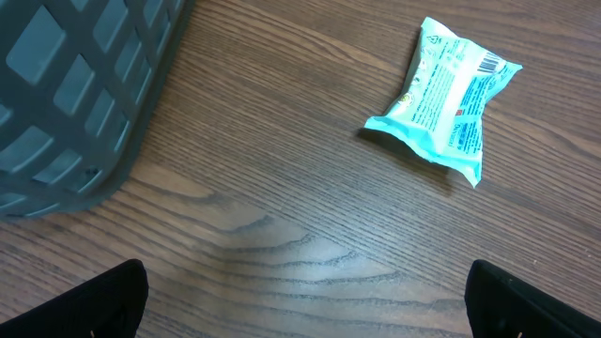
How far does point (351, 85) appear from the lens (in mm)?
248

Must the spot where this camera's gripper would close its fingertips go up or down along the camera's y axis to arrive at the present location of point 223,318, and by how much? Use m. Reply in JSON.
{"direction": "down", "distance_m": 0.056}

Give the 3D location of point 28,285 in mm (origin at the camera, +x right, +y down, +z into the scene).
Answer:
(-163, 69, 180)

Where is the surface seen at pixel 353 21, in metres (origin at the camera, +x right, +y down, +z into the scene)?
(0.046, -0.133, 0.271)

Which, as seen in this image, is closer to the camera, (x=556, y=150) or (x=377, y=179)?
(x=377, y=179)

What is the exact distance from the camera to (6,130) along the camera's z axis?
94mm

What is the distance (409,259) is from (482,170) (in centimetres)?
9.3

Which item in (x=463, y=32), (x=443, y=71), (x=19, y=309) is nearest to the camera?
(x=19, y=309)

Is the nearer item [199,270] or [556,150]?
[199,270]

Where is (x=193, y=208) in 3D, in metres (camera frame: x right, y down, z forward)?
(-0.072, 0.026, 0.204)

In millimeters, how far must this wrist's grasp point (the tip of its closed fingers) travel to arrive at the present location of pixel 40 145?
107

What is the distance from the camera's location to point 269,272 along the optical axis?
0.638ft

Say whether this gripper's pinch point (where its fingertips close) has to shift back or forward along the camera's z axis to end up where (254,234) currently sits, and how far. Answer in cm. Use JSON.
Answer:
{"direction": "forward", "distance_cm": 10.6}

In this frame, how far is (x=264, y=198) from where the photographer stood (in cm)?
21.0

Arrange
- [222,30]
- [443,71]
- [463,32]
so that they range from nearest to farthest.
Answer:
[443,71]
[222,30]
[463,32]

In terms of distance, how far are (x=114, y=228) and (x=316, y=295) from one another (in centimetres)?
13.7

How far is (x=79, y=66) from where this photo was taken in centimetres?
12.0

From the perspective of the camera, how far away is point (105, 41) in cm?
12.9

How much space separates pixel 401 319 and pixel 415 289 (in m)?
0.02

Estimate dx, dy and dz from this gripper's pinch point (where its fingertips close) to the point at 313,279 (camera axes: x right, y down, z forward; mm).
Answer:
(8, 37, 100)

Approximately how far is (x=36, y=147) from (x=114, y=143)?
1.95 inches

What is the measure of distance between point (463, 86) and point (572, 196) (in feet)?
0.40

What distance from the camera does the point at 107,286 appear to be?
0.08 meters

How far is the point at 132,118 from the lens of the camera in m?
0.17

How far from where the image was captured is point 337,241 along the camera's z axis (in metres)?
0.20

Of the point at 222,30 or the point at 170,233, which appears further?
the point at 222,30

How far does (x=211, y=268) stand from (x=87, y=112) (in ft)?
0.37
